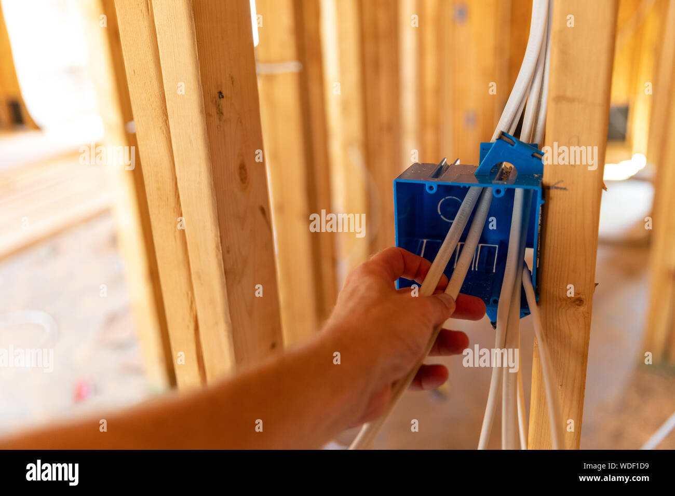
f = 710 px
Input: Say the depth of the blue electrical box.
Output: 0.492 m
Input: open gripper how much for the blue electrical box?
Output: 0.116 m
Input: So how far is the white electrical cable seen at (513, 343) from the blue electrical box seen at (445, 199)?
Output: 0.110 m
